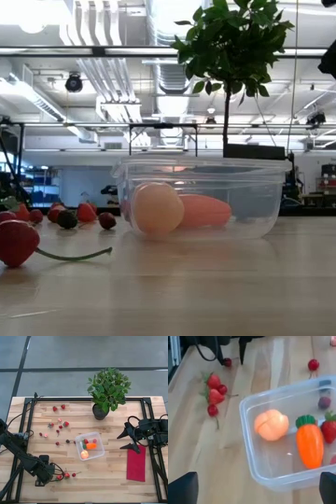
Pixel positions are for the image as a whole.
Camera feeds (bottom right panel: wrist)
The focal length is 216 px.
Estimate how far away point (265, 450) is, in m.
0.361
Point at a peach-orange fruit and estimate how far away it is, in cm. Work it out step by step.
Pixel: (271, 425)
Endpoints: (254, 425), (288, 425)
Size in the image = 288 - 254 = 34 px
Real size ≈ 5.4 cm
Distance from the camera = focal length * real size / size in the image = 216 * 5.4 / 34 = 34.3 cm
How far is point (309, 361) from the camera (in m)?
0.464
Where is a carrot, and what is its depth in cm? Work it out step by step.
Pixel: (311, 444)
Endpoints: (296, 442), (323, 441)
Size in the image = sqrt((323 - 296)^2 + (442 - 441)^2) = 27 px
Real size ≈ 3.7 cm
Distance from the camera = focal length * real size / size in the image = 216 * 3.7 / 27 = 29.6 cm
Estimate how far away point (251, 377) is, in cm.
50.6
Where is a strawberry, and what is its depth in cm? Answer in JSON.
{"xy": [331, 428], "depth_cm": 32.4}
